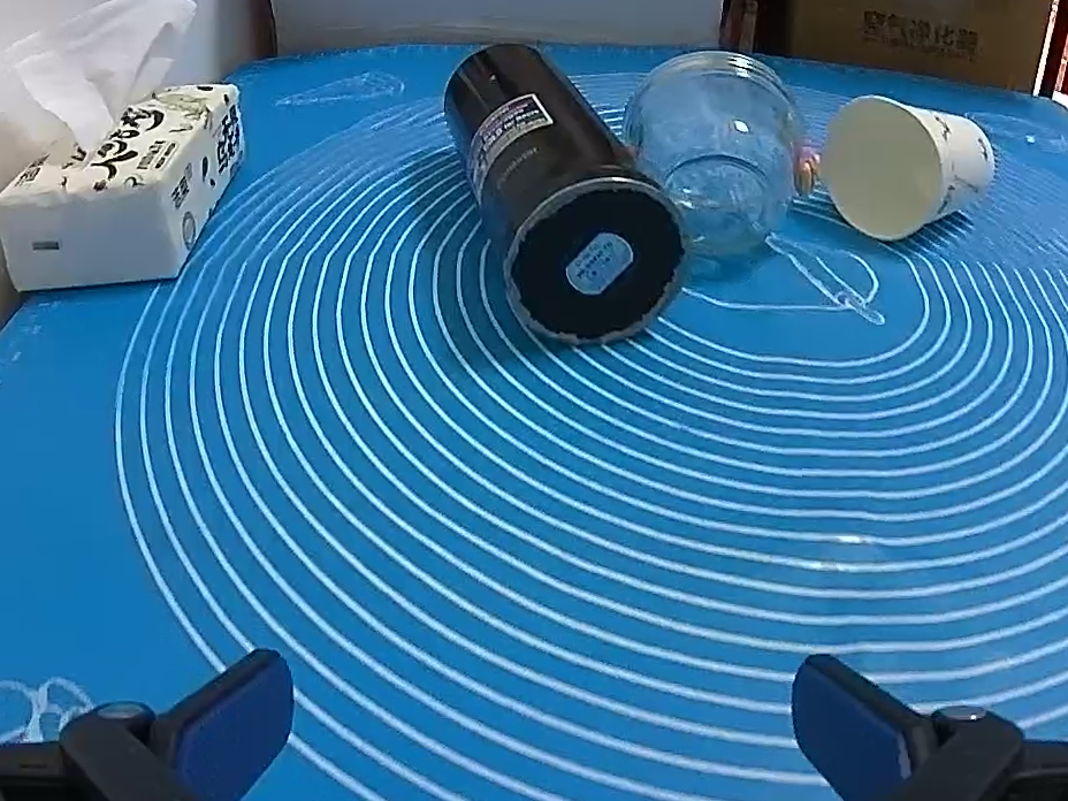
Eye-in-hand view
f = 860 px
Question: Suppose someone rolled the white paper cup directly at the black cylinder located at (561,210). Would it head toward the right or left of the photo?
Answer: left

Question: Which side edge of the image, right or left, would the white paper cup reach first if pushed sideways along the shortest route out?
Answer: right

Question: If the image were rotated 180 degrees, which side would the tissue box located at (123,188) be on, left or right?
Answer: right

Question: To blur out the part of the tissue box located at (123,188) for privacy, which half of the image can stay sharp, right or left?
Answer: right

